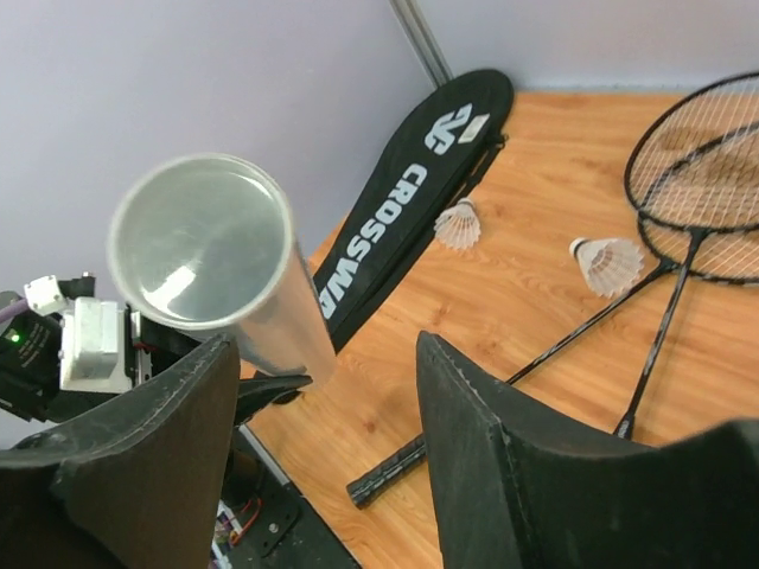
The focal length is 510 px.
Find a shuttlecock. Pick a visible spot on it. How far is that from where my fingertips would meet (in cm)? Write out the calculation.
Where the fingertips would meet: at (307, 343), depth ≈ 14.9 cm
Shuttlecock: at (611, 257), depth ≈ 53.6 cm
Forward = object depth - fingertip depth = 53.6 - 14.9 = 38.7 cm
Right of the fingertips ≈ 30.6 cm
Down from the fingertips ≈ -4.3 cm
Straight-line distance = √(forward² + right² + down²) = √(38.7² + 30.6² + (-4.3)²) = 49.5 cm
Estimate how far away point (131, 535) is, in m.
0.07
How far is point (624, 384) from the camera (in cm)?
48.7
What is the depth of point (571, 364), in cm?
52.8
